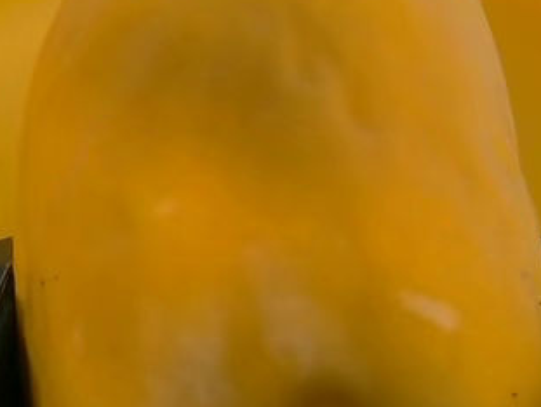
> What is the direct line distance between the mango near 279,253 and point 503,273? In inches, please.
around 0.8 in
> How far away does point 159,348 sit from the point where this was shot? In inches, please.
around 2.3 in
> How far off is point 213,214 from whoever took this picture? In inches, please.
around 2.4 in
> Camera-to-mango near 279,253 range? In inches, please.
around 2.4 in
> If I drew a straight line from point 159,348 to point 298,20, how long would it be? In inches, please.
around 1.3 in
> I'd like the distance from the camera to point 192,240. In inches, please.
around 2.4 in
